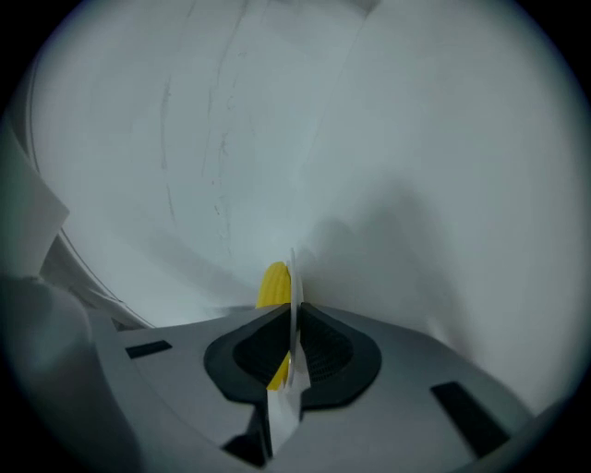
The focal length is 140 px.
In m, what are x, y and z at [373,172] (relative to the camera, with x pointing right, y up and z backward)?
(0.136, 0.111, -0.214)

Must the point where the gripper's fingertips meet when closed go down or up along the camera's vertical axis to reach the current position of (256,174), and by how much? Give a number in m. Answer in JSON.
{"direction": "up", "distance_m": 0.187}

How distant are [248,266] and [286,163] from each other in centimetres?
37.4

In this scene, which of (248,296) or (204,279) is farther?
(248,296)

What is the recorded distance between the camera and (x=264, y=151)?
253mm

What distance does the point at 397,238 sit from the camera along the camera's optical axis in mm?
220

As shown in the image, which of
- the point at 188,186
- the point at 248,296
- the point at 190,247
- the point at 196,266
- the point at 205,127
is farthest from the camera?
the point at 248,296

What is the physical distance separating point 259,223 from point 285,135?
22.3 centimetres

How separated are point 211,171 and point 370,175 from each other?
1.055 feet

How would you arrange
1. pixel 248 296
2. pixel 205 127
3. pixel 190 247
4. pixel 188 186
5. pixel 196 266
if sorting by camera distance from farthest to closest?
1. pixel 248 296
2. pixel 196 266
3. pixel 190 247
4. pixel 188 186
5. pixel 205 127

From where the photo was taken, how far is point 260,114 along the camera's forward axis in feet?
0.675

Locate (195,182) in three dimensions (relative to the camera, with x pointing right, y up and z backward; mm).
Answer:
(-234, 124, -272)

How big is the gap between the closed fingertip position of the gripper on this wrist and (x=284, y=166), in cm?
26.4

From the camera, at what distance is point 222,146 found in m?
0.234

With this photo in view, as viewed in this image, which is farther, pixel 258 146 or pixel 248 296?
pixel 248 296

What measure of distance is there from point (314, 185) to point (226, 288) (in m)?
0.586

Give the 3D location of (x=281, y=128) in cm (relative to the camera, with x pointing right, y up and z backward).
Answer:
(-2.8, 20.4, -22.8)

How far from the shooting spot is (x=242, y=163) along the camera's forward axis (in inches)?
10.34

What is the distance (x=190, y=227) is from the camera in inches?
13.81

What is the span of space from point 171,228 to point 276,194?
1.128ft

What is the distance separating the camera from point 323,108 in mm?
208

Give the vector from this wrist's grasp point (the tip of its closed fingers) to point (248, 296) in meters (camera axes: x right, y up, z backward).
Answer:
(-0.226, -0.247, -0.535)

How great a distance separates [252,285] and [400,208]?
582 mm

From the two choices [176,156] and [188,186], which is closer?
[176,156]

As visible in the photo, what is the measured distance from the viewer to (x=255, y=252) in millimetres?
443

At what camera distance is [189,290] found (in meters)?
0.580

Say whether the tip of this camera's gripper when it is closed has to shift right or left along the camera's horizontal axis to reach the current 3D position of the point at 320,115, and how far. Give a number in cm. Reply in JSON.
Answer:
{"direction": "right", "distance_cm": 5.5}
